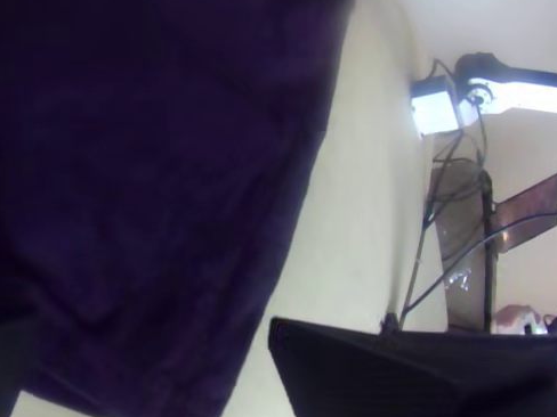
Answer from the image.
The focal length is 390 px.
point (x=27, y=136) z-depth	10.1 cm
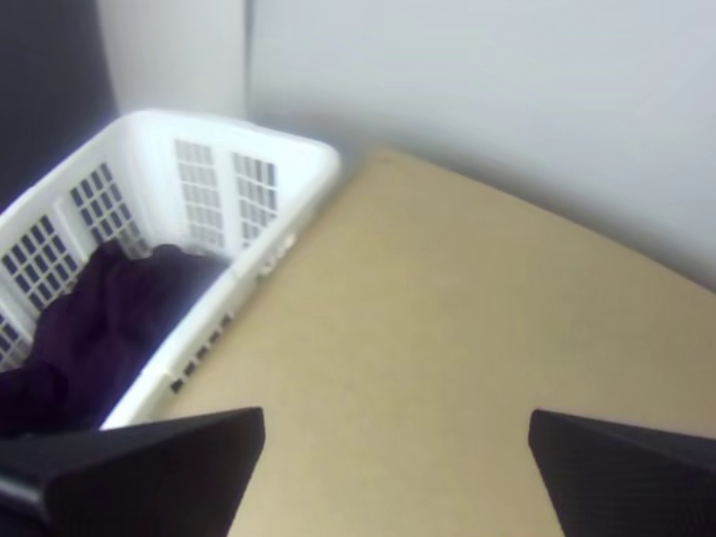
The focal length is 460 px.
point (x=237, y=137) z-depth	59.9 cm
